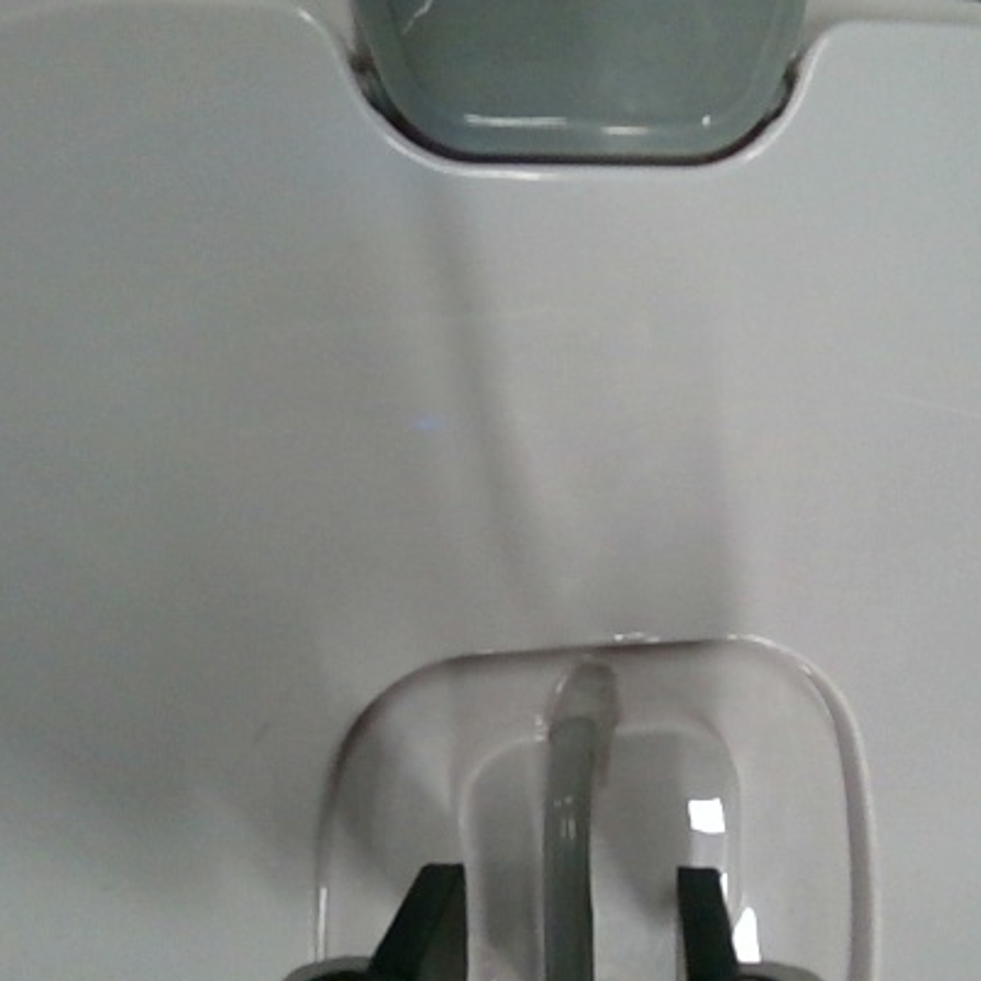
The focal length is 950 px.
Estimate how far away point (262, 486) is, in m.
0.21
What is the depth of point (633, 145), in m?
0.21
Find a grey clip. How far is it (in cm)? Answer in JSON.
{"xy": [572, 76], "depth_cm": 20.4}
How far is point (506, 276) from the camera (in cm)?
20.8
